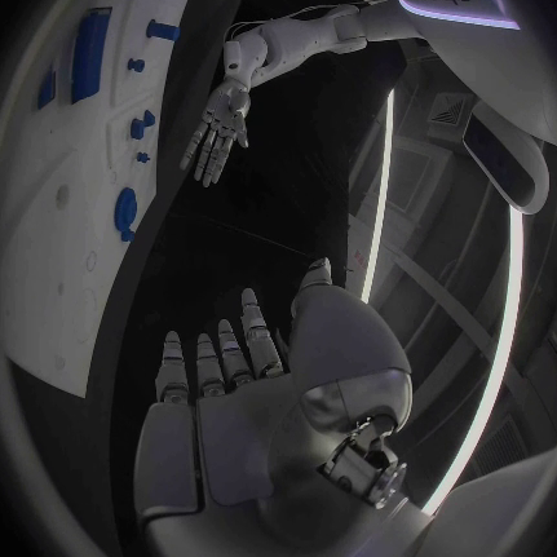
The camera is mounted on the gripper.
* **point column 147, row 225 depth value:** 371 millimeters
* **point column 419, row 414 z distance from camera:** 1875 millimeters
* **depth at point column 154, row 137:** 253 millimeters
